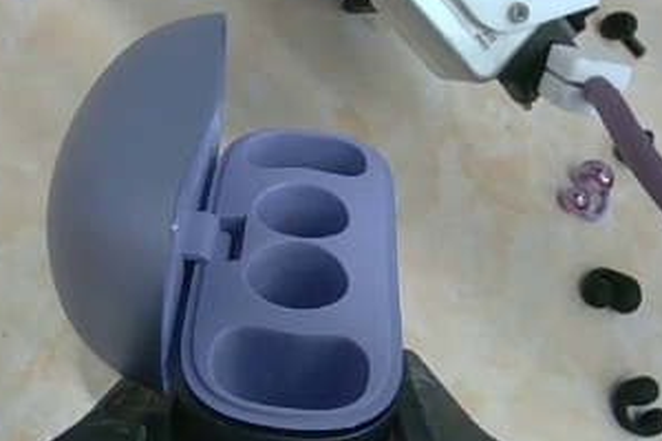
grip width for the purple charging case seen at [217, 248] (cm): 5.7
